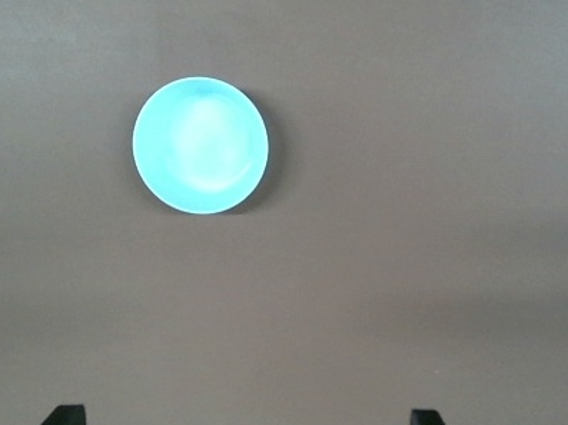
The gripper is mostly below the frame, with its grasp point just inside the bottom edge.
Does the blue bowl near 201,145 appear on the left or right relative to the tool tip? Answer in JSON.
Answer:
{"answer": "left"}
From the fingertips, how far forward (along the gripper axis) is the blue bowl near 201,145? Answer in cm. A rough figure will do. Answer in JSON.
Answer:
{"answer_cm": 37}
